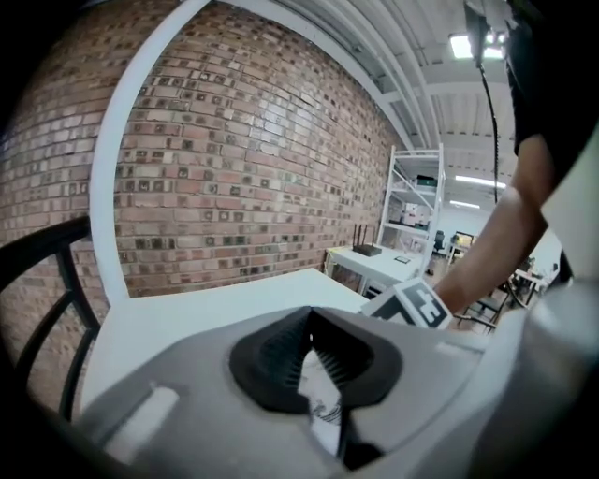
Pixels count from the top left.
[INFO] depth offset point (187, 254) relative to point (209, 313): 23.1 centimeters
[INFO] point (299, 177) vs point (338, 245) nearer camera: point (299, 177)
[INFO] depth at point (238, 253): 68.5 centimeters
[INFO] distance camera to point (345, 165): 101.0 centimeters
[INFO] point (339, 127) depth value: 87.4 centimeters
